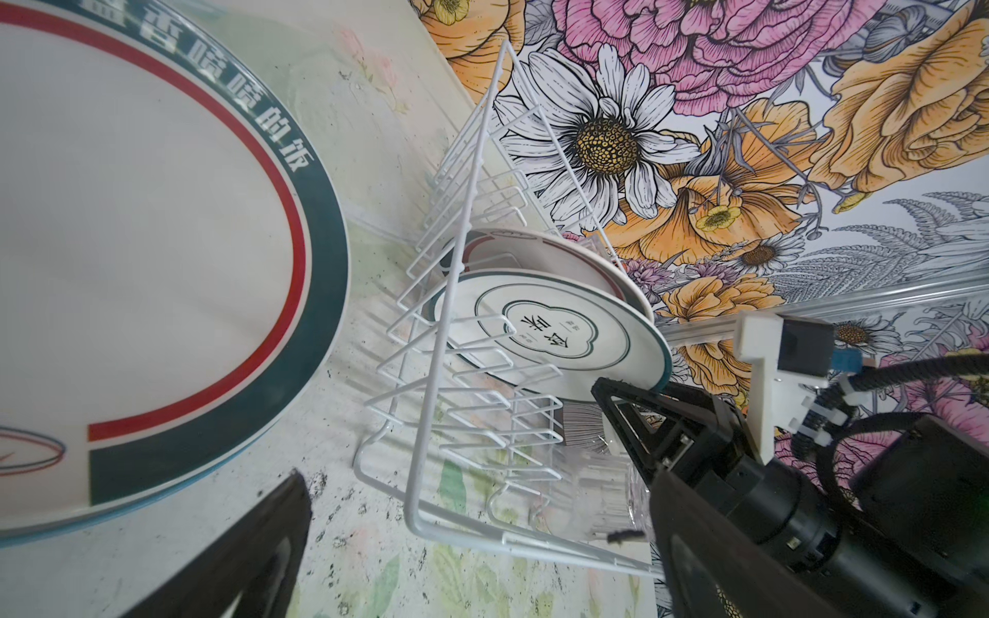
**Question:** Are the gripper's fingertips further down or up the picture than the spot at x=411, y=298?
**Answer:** Down

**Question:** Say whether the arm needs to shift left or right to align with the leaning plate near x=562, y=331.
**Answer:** Right

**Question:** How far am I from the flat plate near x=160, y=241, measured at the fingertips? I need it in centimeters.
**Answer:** Roughly 16.6 centimeters

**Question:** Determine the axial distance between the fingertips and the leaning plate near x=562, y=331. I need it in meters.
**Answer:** Roughly 0.175 meters

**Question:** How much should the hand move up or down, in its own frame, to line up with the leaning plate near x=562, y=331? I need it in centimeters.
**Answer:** Down 5.9 centimeters

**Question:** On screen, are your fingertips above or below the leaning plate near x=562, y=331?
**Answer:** Below

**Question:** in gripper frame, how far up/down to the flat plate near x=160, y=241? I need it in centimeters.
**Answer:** Up 4.1 centimeters

